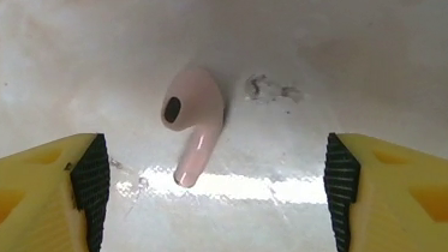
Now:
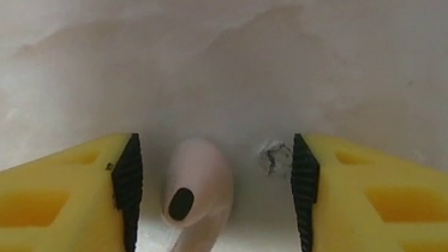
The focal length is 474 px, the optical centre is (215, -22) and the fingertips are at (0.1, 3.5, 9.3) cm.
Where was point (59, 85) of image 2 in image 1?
[94, 25]
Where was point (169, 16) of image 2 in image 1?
out of view
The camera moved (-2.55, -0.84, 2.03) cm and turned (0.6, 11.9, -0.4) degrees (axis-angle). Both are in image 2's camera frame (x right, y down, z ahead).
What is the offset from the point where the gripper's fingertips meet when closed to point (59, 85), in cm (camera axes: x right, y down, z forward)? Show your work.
In image 1: (94, 25)
Lens distortion: small
Without the rotation = (94, 25) rotated by (-0.6, -11.9, 0.4) degrees = (-19, 33)
Disparity in x = -19 - 59 = -78 px
Pixels from centre = -19 - 215 = -234 px
Depth = (focal length · move right - pixels from centre · move ahead) / disparity = (474 · (-2.55) - (-234) · 2.03) / (-78) = (-1208.7 - (-475.02)) / (-78) = -733.68 / (-78) = 9.4 cm
Right of the camera = (x - centre x) · depth / focal length = (59 - 215) · 9.4 / 474 = -3.1 cm
Down from the camera = (y - centre y) · depth / focal length = (85 - (-22)) · 9.4 / 474 = 2.1 cm
From the fingertips = (right, down, depth) - fingertips = (-3.1, 2.1, 9.4) - (0.1, 3.5, 9.3) = (-3.2, -1.4, 0.1) cm
Would the fingertips close on that exact spot? maybe
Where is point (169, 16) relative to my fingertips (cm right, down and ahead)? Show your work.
In image 1: out of view, so can't triangulate
Depth by eye ≈ 9.3 cm
Right of the camera = (x - centre x) · depth / focal length = (169 - 215) · 9.3 / 474 = -0.9 cm
Down from the camera = (y - centre y) · depth / focal length = (16 - (-22)) · 9.3 / 474 = 0.7 cm
From the fingertips = (right, down, depth) - fingertips = (-0.9, 0.7, 9.3) - (0.1, 3.5, 9.3) = (-1.0, -2.8, 0.0) cm
Would the fingertips close on that exact spot? no
